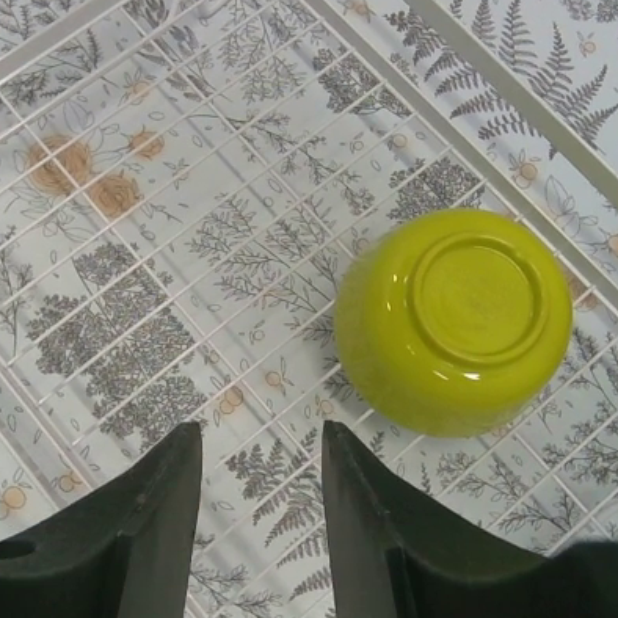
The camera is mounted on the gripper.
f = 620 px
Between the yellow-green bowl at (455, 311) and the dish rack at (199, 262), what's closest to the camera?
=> The yellow-green bowl is in front.
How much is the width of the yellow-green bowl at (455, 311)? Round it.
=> Around 0.10 metres across.
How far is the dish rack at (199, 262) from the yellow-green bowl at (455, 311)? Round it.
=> Approximately 0.16 metres.
